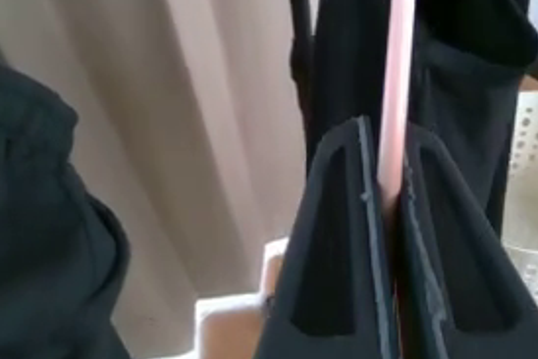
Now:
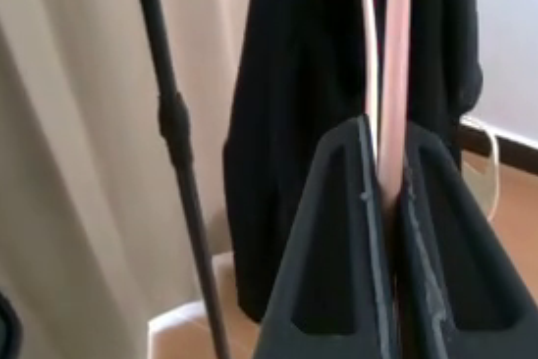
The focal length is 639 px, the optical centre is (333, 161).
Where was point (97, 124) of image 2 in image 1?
[241, 51]
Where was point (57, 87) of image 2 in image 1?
[208, 11]
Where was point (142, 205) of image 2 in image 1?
[276, 135]
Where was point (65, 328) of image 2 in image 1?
[191, 240]
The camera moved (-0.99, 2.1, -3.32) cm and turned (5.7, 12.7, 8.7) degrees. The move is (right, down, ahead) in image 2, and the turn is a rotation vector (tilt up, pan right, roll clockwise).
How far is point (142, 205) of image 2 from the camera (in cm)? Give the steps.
In image 1: (276, 135)
Lens distortion: small
Corrected for the turn = (276, 135) rotated by (-5.7, -12.7, -8.7) degrees = (130, 219)
Shift in y = 219 - 205 = 14 px
Pixels from centre = 219 - 161 = 58 px
Depth = (focal length * move down - pixels from centre * move ahead) / shift = (639 * 2.1 - 58 * (-3.32)) / 14 = (1341.9 - (-192.56)) / 14 = 1534.46 / 14 = 109.6 cm
